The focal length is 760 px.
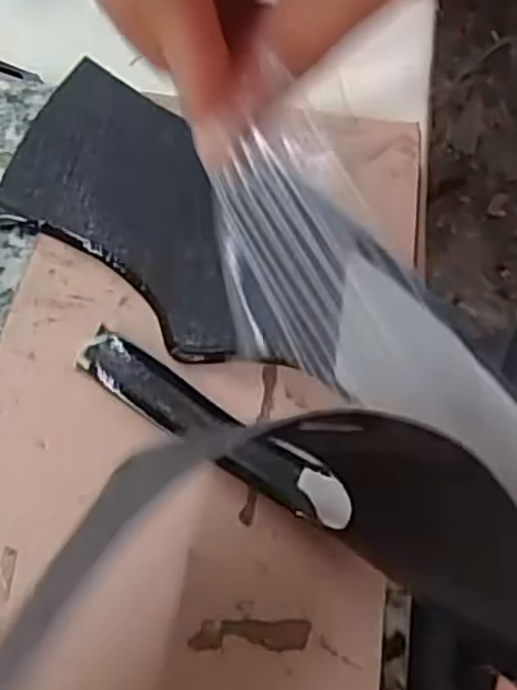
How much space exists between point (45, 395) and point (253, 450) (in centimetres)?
7.6

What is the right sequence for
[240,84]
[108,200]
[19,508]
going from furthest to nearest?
[108,200], [19,508], [240,84]

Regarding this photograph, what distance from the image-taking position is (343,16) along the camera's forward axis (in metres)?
0.177

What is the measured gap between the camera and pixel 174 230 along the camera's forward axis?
27.5 centimetres

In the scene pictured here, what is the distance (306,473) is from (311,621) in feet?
0.137

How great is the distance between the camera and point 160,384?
269 mm

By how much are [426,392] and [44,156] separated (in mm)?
181

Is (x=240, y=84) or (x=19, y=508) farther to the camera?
(x=19, y=508)

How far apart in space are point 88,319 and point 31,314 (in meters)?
0.022

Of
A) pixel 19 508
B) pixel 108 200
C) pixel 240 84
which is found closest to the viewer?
pixel 240 84

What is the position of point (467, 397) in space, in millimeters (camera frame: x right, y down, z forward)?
(53, 12, 208)

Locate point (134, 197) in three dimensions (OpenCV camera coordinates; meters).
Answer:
(-0.047, -0.056, 0.283)

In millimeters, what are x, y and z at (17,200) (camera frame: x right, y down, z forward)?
(-100, -59, 302)

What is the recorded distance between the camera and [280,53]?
17.9 cm

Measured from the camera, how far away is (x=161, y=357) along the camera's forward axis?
278 mm

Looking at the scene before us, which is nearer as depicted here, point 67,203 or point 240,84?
point 240,84

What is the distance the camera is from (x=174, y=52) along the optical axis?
170 millimetres

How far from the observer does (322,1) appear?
0.565ft

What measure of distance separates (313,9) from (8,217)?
0.174 m

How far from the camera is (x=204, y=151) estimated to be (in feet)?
0.639

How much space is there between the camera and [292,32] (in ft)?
0.578

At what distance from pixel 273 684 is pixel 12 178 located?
0.206m
